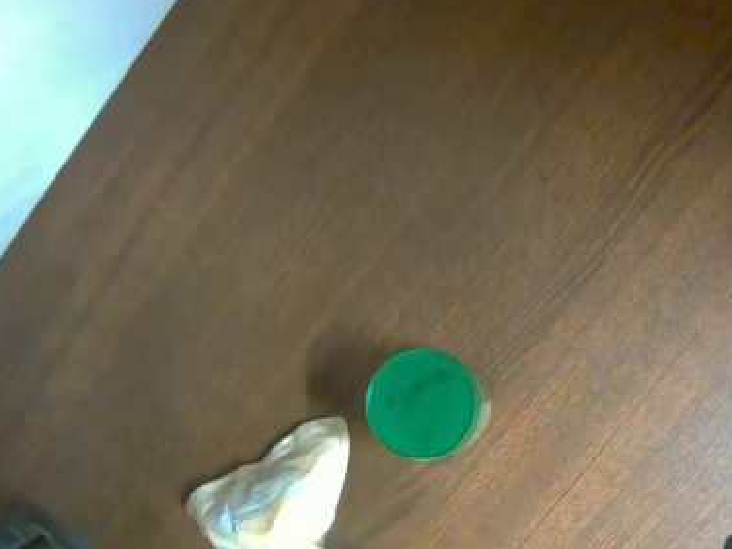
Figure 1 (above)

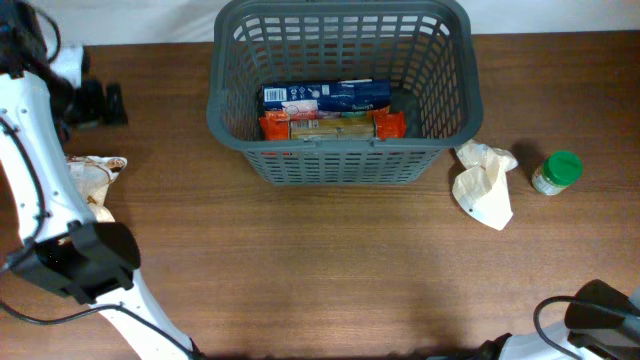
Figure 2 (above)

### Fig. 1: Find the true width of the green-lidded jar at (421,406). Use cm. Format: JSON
{"answer_cm": 7.2}

